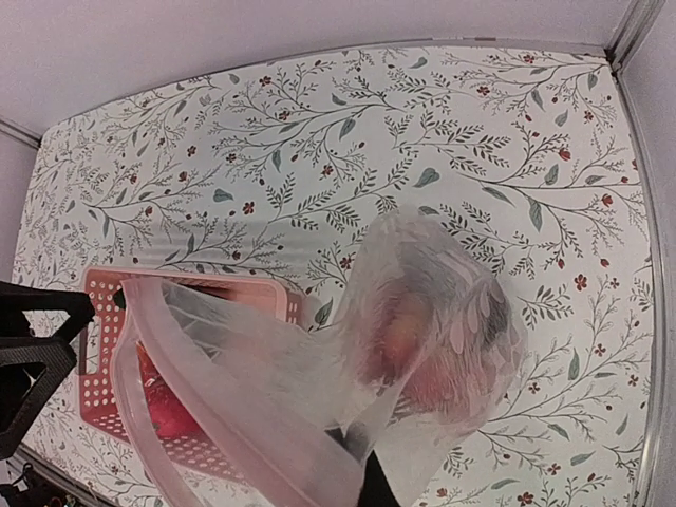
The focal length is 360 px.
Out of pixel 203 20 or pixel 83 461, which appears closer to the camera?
pixel 203 20

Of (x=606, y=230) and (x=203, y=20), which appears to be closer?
(x=606, y=230)

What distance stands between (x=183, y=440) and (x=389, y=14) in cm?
57.7

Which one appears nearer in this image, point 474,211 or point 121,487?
point 474,211

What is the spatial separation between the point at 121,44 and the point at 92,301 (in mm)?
388

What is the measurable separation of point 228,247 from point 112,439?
36.0 cm

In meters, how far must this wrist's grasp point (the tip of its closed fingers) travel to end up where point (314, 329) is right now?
0.30

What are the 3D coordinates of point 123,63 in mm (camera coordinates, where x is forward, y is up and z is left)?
(470, 314, 361)

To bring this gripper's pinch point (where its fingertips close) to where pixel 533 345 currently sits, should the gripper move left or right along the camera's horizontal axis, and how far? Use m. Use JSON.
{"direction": "right", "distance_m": 0.202}

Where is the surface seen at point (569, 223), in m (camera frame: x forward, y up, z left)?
(0.344, 0.032, -0.256)

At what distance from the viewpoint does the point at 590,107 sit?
358 mm

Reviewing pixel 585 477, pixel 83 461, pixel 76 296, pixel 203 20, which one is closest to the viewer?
pixel 76 296

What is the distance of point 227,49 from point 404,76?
0.881 ft

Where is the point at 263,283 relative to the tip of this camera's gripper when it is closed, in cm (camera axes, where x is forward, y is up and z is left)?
(22.9, 2.4, 7.1)

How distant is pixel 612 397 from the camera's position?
0.972 ft

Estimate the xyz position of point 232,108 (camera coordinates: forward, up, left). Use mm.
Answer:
(475, 206, 153)

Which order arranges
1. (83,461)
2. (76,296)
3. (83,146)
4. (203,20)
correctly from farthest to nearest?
(83,146) → (83,461) → (203,20) → (76,296)

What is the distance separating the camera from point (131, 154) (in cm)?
51.1

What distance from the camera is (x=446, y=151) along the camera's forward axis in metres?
0.39

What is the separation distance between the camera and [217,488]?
0.37 metres

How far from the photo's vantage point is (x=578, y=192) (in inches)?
13.67

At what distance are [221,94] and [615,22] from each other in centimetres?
59.1

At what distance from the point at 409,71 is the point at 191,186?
1.085ft

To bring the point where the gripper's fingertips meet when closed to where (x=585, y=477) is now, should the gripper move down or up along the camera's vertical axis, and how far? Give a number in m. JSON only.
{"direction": "down", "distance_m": 0.202}

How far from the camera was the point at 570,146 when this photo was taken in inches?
14.08

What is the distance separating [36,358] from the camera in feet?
0.38

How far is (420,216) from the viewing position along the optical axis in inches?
15.14
